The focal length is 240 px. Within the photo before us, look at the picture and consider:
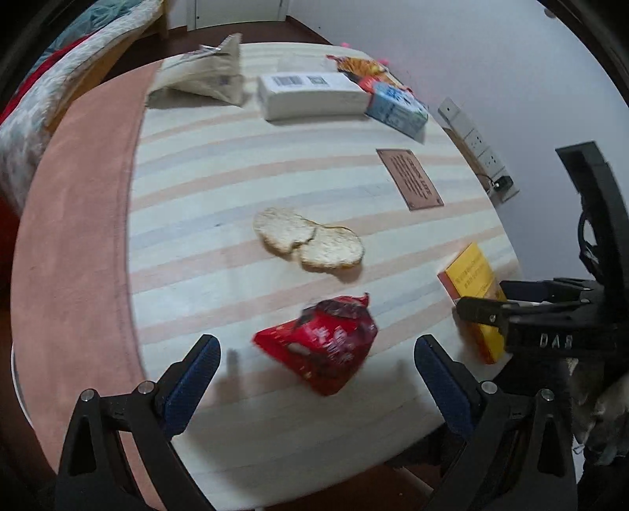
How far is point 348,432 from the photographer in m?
0.13

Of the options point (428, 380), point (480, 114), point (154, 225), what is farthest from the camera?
point (480, 114)

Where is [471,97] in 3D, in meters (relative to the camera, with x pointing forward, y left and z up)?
(0.553, -0.540, 0.592)

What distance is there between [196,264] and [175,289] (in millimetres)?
22

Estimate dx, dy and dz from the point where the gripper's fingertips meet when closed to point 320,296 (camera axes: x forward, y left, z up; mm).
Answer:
(28, -2, 15)

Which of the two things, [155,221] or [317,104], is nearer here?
[155,221]

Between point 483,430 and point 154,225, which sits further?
point 154,225

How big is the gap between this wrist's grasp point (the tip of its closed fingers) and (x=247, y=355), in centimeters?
4.7

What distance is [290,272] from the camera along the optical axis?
0.16 metres

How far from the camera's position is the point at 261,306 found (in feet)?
0.49

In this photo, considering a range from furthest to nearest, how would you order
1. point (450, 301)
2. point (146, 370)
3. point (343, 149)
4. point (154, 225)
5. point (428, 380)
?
point (343, 149), point (450, 301), point (154, 225), point (146, 370), point (428, 380)

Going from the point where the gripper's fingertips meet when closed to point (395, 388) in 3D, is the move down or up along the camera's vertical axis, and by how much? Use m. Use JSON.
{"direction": "down", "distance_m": 0.051}

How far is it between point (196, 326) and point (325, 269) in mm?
94

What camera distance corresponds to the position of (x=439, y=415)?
148 mm

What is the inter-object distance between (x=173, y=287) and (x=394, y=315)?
0.15 meters

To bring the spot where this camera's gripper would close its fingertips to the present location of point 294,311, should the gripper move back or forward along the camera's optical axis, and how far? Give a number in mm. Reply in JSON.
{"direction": "forward", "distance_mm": 21}

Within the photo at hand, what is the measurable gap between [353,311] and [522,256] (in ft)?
2.69

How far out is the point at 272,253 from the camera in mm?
160

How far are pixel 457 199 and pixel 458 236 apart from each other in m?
0.05

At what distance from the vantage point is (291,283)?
157 mm

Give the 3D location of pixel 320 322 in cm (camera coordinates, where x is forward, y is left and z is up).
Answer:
(12.6, -0.2, -2.9)

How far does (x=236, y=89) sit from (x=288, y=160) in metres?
0.11

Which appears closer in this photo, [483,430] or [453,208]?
[483,430]

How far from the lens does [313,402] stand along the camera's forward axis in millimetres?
135

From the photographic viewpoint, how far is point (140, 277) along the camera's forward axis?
0.13 meters

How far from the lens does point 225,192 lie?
167mm

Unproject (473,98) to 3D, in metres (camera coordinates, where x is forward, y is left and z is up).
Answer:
(0.552, -0.544, 0.585)
